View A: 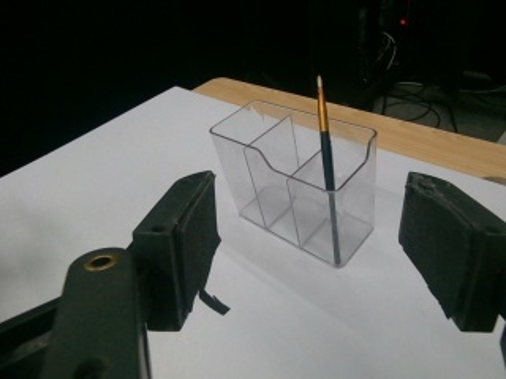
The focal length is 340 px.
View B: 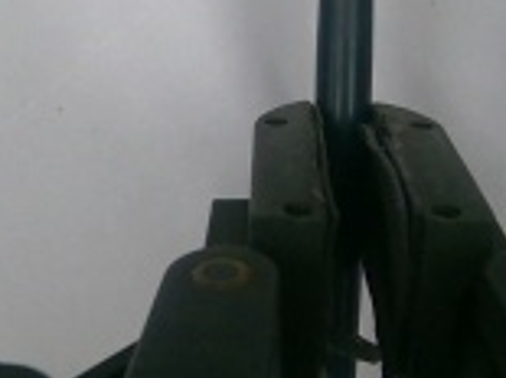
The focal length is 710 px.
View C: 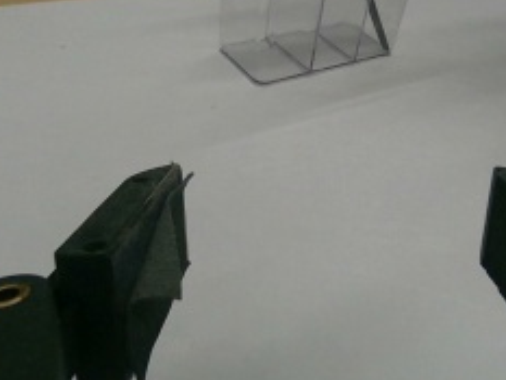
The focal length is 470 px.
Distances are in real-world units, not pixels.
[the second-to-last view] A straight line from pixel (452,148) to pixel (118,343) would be three inches long.
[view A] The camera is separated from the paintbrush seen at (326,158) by eleven inches.
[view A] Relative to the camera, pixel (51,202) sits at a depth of eighteen inches.
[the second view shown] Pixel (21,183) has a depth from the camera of five inches.
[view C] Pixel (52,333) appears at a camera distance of two inches.
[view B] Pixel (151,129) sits five inches from the camera.
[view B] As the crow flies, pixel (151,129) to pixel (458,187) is three inches.
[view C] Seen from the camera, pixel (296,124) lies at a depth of eleven inches.
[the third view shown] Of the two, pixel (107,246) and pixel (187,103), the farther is pixel (187,103).
